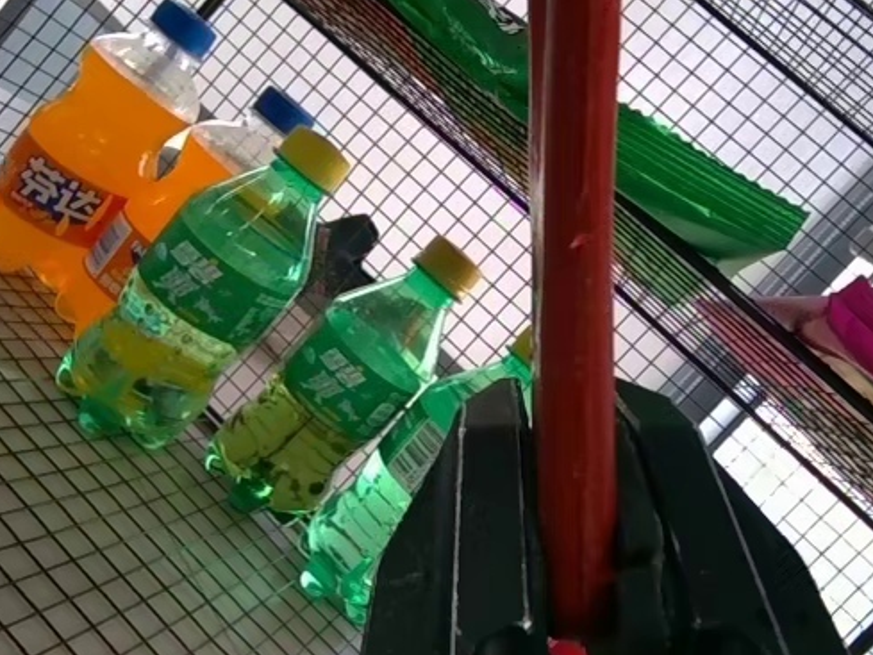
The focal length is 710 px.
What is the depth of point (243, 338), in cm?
30.3
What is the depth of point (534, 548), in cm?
6.6
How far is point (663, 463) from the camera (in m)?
0.074
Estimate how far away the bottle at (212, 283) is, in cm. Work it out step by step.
Actual size ≈ 15.9 cm
Edges: (93, 430), (327, 142)
Size in pixels = sqrt((327 - 93)^2 + (430 - 142)^2) = 371 px
Distance from the camera = focal length * actual size / size in pixels = 710 * 15.9 / 371 = 30.4 cm
